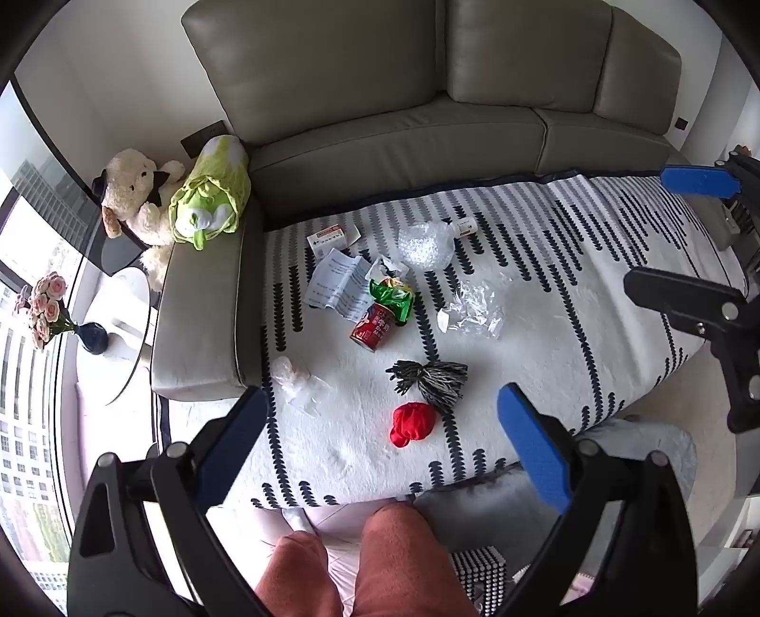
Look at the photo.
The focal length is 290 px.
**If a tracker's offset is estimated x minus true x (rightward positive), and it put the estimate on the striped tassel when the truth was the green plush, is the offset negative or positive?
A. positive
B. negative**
A

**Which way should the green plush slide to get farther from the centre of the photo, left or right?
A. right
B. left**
B

